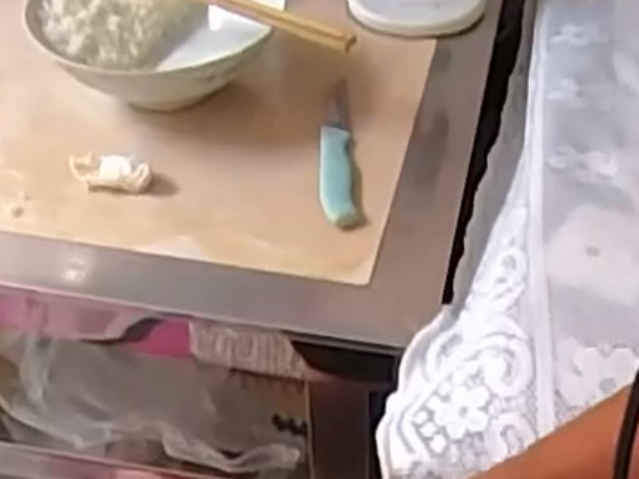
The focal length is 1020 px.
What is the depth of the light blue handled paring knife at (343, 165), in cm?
61.0
